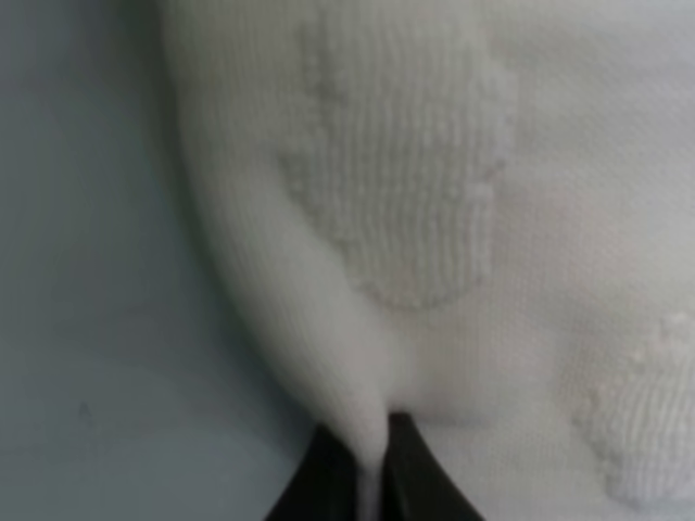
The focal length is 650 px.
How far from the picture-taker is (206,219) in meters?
0.103

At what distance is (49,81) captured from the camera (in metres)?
0.094

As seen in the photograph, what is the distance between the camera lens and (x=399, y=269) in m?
0.105

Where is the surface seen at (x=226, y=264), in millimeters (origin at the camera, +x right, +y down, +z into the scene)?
(-19, 0, 104)

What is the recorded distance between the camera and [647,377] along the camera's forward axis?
0.110 meters

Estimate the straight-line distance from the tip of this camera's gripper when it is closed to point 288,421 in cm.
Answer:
1.6

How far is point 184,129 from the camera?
0.325 feet

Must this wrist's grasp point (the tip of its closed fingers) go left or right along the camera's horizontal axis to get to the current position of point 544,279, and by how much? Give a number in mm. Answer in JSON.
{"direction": "right", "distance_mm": 27}

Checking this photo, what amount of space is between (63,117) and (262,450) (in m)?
0.064

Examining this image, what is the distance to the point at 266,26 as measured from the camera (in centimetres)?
9.3

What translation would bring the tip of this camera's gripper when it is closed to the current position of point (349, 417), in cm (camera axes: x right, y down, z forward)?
(-0.4, -0.7, -1.5)

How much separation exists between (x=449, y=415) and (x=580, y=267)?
0.033m

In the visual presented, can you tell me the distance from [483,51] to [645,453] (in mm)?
73

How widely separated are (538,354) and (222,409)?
0.055 metres

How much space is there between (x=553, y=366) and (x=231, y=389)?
0.055m

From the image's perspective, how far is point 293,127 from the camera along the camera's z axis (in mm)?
97

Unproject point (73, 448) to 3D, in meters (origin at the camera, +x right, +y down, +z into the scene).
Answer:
(-0.046, 0.031, 0.112)

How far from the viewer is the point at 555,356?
0.361 ft

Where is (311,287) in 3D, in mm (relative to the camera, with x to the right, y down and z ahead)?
(-6, 3, 103)

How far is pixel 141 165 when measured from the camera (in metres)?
0.099
